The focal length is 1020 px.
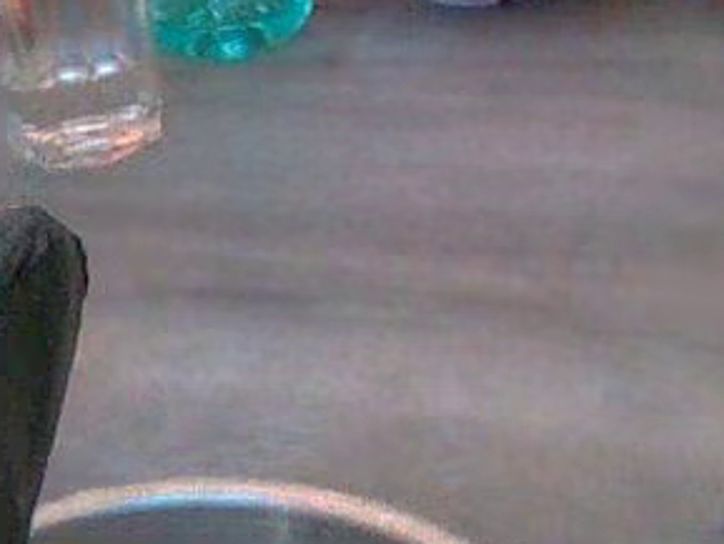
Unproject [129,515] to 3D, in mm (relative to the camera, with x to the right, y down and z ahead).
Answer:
(-41, 42, 177)

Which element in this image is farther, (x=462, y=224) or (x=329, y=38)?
(x=329, y=38)

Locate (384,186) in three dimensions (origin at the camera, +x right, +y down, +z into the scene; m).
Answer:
(0.007, -0.028, 0.330)

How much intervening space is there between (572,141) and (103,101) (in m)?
0.162

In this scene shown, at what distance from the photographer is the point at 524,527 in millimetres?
211

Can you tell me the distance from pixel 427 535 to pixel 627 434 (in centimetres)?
7.0

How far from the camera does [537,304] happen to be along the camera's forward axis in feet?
0.900

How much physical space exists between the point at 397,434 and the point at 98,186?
6.23 inches

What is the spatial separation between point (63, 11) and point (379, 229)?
126mm

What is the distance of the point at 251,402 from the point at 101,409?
0.038 metres

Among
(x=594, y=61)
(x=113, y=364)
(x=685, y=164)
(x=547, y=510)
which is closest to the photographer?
(x=547, y=510)

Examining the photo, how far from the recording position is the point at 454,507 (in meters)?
0.217

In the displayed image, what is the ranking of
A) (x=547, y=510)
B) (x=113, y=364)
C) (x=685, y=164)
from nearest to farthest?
(x=547, y=510) → (x=113, y=364) → (x=685, y=164)

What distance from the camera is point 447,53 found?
1.353ft

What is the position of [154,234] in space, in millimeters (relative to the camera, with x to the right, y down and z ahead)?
(-66, -12, 315)

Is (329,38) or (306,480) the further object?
(329,38)

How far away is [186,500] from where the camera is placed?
177 millimetres

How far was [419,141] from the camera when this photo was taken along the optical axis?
35.3cm

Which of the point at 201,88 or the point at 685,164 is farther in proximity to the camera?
the point at 201,88

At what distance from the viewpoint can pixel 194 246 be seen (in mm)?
309

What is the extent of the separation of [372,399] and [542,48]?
215 mm

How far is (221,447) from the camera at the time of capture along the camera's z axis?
0.237m

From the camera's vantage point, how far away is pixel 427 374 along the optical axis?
0.832 feet
